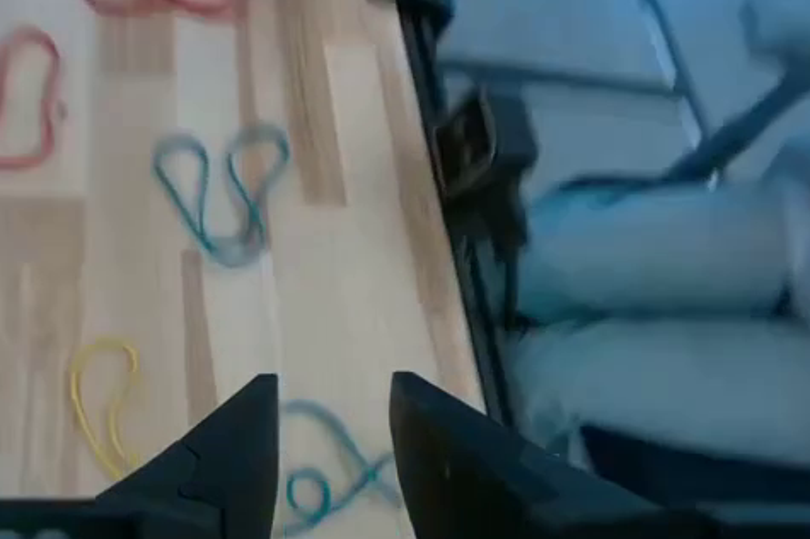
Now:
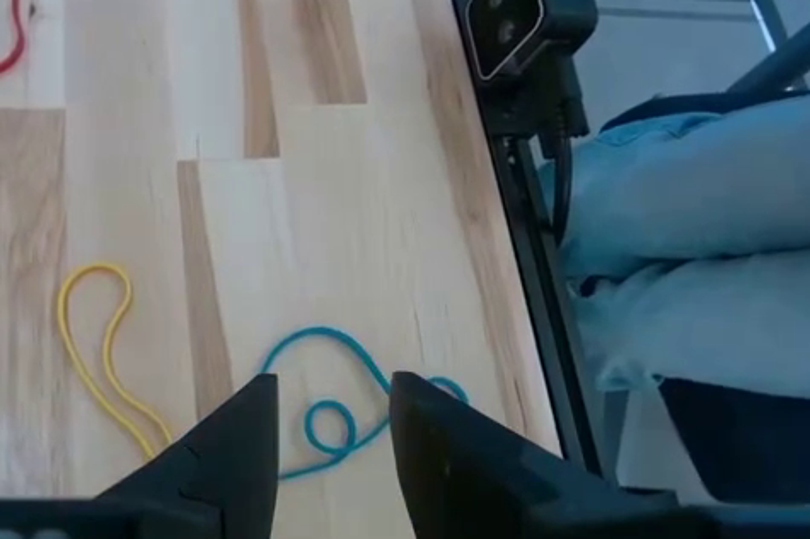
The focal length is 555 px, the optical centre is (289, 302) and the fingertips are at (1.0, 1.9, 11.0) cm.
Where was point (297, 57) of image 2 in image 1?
[289, 164]
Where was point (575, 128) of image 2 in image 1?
[521, 240]
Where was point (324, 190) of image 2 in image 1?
[309, 281]
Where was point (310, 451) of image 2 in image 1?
[290, 513]
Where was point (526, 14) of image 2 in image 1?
[483, 147]
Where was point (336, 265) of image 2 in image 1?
[319, 348]
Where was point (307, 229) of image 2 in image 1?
[294, 315]
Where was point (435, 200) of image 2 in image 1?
[404, 295]
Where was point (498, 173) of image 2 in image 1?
[459, 273]
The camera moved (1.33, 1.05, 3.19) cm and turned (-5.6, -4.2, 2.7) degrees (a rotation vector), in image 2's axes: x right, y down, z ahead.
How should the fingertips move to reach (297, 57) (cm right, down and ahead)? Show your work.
Same point in image 1: (289, 164)
Lens distortion: small
Corrected for the turn = (289, 164) rotated by (5.6, 4.2, -2.7) degrees = (322, 104)
Shift in y = 104 − 57 = 47 px
Pixels from centre = 104 − 302 = -198 px
Depth = (focal length × move down − pixels from centre × move ahead) / shift = (555 × 1.05 − (-198) × 3.19) / 47 = (582.75 − (-631.62)) / 47 = 1214.37 / 47 = 25.8 cm
Right of the camera = (x − centre x) × depth / focal length = (297 − 289) × 25.8 / 555 = 0.4 cm
Down from the camera = (y − centre y) × depth / focal length = (57 − 302) × 25.8 / 555 = -11.4 cm
From the fingertips = (right, down, depth) − fingertips = (0.4, -11.4, 25.8) − (1.0, 1.9, 11.0) = (-0.6, -13.3, 14.8) cm
Between the fingers? no
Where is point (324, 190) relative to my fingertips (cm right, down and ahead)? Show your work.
Same point in image 1: (309, 281)
Lens distortion: small
Corrected for the turn = (309, 281) rotated by (5.6, 4.2, -2.7) degrees = (348, 224)
Shift in y = 224 − 190 = 34 px
Pixels from centre = 224 − 302 = -78 px
Depth = (focal length × move down − pixels from centre × move ahead) / shift = (555 × 1.05 − (-78) × 3.19) / 34 = (582.75 − (-248.82)) / 34 = 831.57 / 34 = 24.5 cm
Right of the camera = (x − centre x) × depth / focal length = (324 − 289) × 24.5 / 555 = 1.5 cm
Down from the camera = (y − centre y) × depth / focal length = (190 − 302) × 24.5 / 555 = -4.9 cm
From the fingertips = (right, down, depth) − fingertips = (1.5, -4.9, 24.5) − (1.0, 1.9, 11.0) = (0.5, -6.8, 13.5) cm
Between the fingers? no
